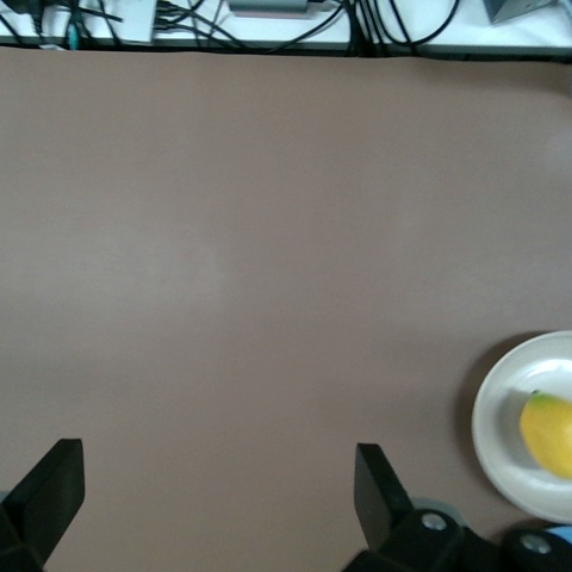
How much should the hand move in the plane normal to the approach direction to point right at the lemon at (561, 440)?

Right by 30.4 centimetres, down by 10.1 centimetres

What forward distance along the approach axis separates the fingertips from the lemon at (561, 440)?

Approx. 25.9 centimetres

